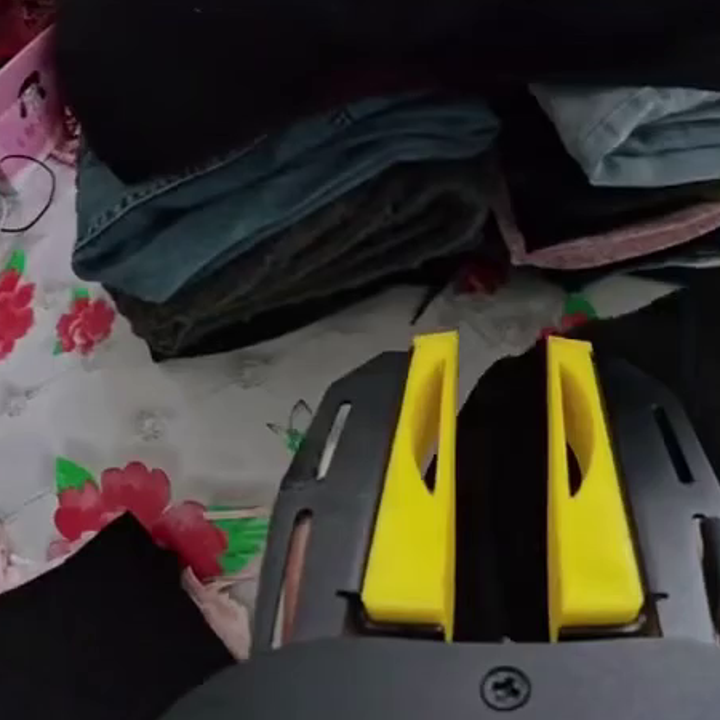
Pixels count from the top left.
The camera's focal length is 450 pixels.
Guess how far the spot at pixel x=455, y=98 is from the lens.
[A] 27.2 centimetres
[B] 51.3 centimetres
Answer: A
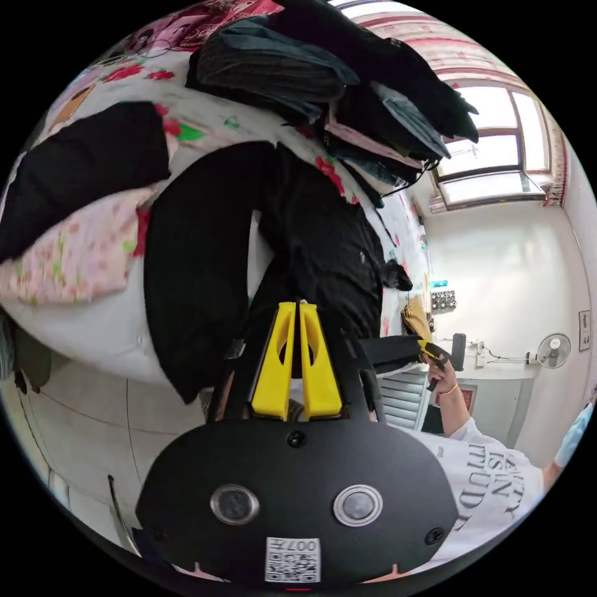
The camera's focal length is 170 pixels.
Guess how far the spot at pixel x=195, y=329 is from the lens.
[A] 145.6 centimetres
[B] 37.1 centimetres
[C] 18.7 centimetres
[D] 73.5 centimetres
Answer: C
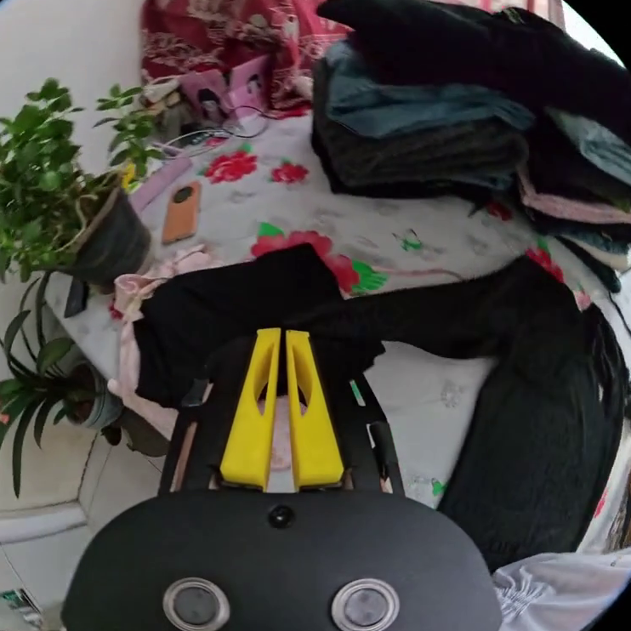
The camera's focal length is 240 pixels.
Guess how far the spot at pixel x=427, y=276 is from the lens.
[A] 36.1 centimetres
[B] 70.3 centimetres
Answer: A
